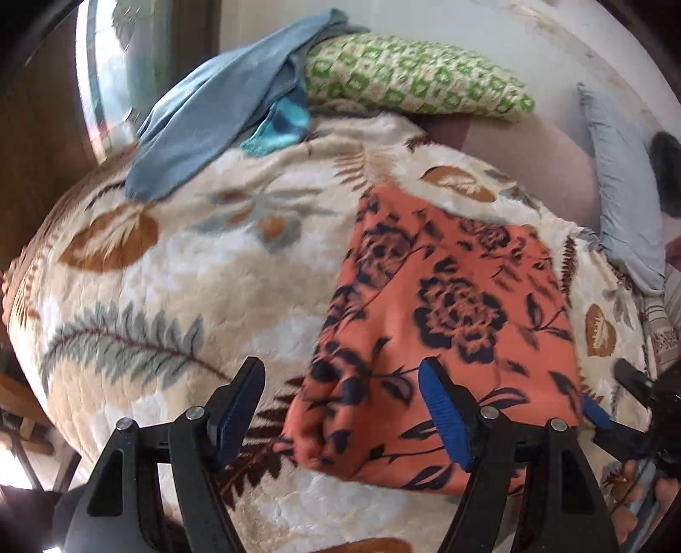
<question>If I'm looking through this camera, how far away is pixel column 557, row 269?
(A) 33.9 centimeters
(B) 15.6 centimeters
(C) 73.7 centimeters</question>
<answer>(A) 33.9 centimeters</answer>
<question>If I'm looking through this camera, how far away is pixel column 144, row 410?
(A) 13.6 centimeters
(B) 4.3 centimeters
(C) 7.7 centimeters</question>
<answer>(A) 13.6 centimeters</answer>
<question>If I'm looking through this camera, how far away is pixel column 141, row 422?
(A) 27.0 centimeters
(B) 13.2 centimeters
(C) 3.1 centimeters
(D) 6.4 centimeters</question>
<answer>(B) 13.2 centimeters</answer>
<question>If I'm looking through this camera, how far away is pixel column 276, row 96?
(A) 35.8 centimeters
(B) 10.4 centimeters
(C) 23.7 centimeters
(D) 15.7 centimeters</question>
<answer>(A) 35.8 centimeters</answer>
